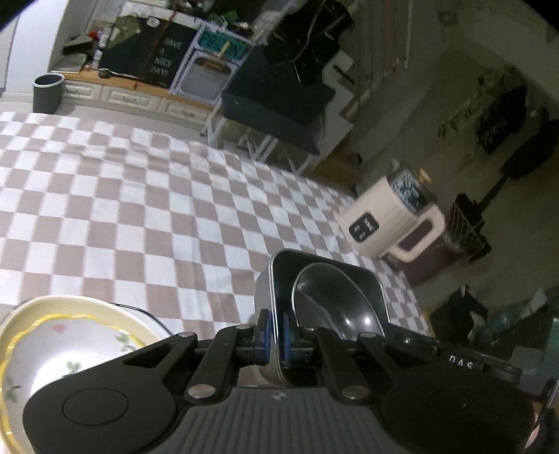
Q1. Next: the spot at column 225, row 289 or the spot at column 65, row 328, which is closer to the camera?
A1. the spot at column 65, row 328

Q2. I want to know how far the spot at column 328, row 392 is from the camera. Round it.
A2. 0.06 m

Q3. Please compute the straight-line distance between the spot at column 225, row 289 and the spot at column 115, row 250. Round it.
A3. 0.15 m

